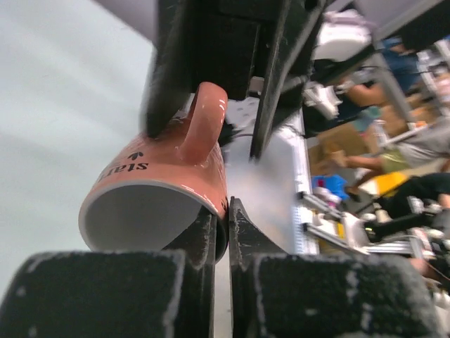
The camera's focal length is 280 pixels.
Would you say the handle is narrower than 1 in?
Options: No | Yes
Yes
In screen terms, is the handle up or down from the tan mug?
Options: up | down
up
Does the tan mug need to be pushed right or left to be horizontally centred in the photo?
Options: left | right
right
